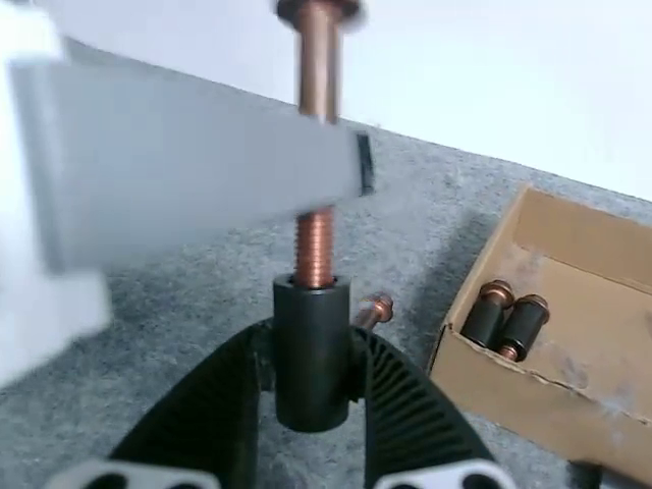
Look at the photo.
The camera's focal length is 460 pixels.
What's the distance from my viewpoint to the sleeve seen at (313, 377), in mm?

109 mm, roughly.

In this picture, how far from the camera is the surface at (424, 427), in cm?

About 8.8 cm from the camera.

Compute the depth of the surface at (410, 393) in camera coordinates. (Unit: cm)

About 9.7 cm from the camera.

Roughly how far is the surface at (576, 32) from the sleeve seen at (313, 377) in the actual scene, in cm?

Somewhere around 40.8 cm.

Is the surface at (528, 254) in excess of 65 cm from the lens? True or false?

False

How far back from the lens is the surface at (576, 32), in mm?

Depth: 390 mm.

